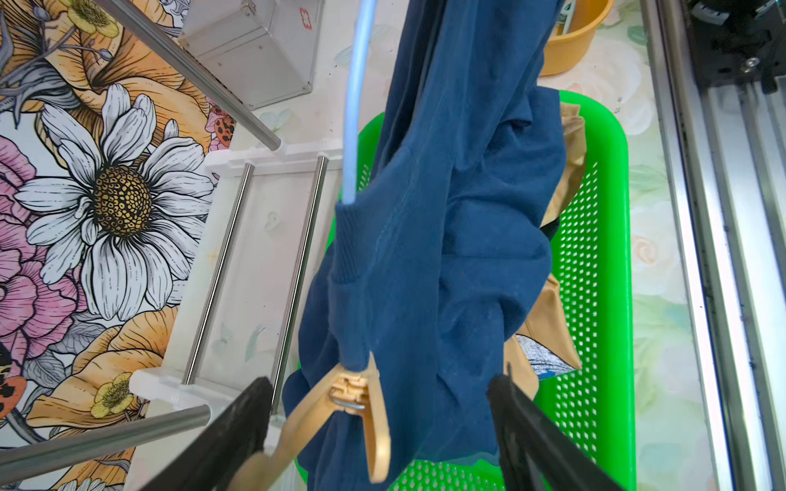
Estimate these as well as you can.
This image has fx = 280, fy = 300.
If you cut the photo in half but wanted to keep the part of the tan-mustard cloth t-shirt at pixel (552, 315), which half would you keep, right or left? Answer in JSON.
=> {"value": "right"}
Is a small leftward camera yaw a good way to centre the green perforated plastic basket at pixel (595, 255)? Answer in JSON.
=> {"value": "no"}
